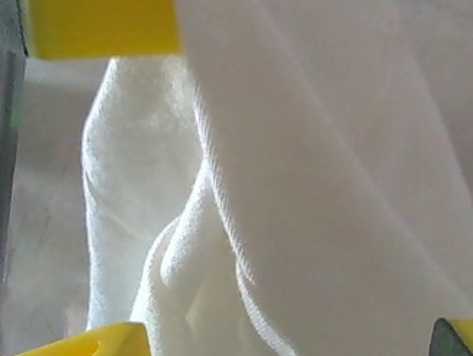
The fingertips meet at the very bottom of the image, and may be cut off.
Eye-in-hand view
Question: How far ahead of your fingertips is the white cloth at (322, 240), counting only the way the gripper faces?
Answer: 1.6 centimeters

